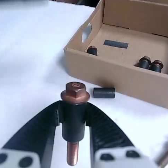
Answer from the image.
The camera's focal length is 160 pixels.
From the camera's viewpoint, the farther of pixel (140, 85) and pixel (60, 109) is pixel (140, 85).
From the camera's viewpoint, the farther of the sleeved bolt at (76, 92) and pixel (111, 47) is pixel (111, 47).
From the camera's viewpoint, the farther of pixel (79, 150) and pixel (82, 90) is pixel (79, 150).
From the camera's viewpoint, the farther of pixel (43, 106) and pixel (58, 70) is pixel (58, 70).
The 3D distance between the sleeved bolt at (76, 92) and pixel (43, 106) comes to 15.6 centimetres.
